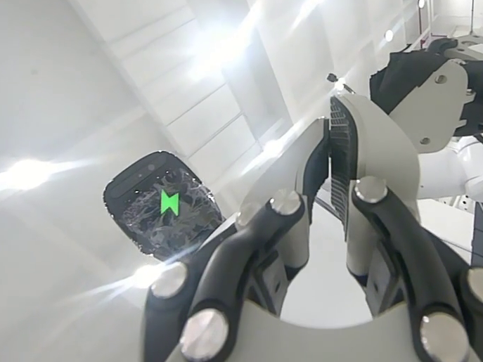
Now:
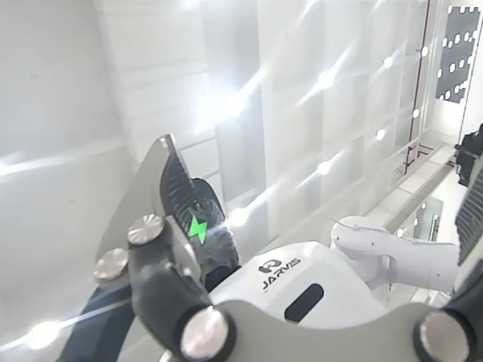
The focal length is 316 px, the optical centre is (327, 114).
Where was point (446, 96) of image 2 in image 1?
out of view
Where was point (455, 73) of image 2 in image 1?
out of view
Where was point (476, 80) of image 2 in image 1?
out of view
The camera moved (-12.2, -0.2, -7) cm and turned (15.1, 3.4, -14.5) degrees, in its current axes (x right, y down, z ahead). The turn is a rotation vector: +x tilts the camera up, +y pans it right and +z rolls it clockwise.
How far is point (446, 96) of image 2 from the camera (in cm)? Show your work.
Same point in image 1: out of view, so can't triangulate
Estimated depth ≈ 859.8 cm
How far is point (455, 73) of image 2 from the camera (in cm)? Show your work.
Same point in image 1: out of view, so can't triangulate
Estimated depth ≈ 828.0 cm
